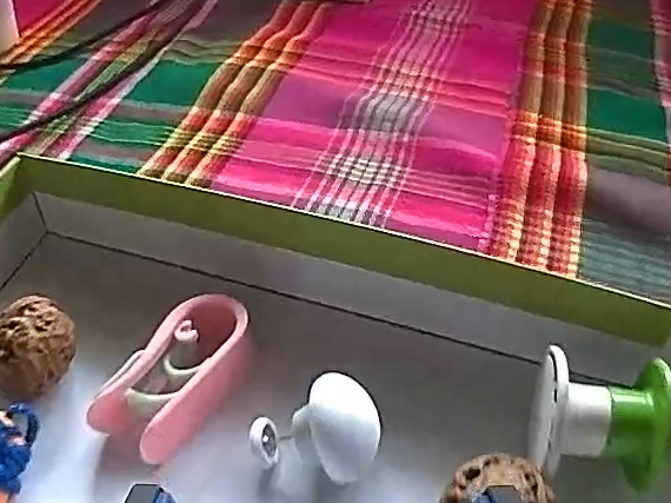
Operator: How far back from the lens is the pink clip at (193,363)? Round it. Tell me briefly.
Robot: Depth: 19 cm.
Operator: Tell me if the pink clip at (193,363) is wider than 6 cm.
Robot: no
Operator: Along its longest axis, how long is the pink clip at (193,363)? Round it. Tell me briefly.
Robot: Approximately 4 cm.
